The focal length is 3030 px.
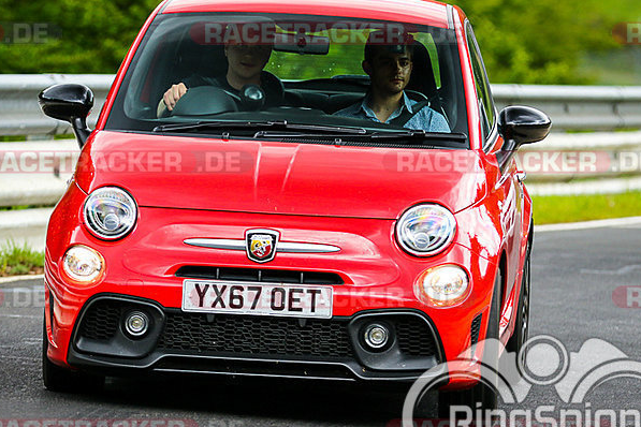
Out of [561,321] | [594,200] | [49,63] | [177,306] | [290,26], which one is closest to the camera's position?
[177,306]

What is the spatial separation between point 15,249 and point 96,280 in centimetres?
758

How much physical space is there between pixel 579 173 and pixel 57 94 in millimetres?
17905

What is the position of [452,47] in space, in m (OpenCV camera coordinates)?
(0.56, -0.70, 12.84)

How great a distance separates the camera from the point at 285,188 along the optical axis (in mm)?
10742

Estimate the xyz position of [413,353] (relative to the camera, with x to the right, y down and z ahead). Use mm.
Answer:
(325, 488, 10550)

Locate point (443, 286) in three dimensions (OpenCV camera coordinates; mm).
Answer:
(426, 254, 10462)

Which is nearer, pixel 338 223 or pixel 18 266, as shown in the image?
pixel 338 223

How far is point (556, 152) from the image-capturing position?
29194 mm

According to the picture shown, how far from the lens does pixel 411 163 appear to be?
11.3 meters

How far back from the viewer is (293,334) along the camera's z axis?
410 inches

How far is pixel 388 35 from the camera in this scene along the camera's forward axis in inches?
511

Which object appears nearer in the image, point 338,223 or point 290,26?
point 338,223

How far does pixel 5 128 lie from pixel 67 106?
19.9 ft

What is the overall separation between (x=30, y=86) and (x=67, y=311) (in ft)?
26.1

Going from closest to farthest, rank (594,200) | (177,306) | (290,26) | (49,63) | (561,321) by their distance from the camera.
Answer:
(177,306)
(290,26)
(561,321)
(594,200)
(49,63)

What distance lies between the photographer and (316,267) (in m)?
10.3

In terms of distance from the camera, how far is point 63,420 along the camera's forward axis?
10399 mm

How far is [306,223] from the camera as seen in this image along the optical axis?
1052 centimetres

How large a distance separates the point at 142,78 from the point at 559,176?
17089 millimetres

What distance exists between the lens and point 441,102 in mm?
12480

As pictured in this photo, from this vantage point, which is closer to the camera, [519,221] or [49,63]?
[519,221]

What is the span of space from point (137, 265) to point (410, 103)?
2.55m
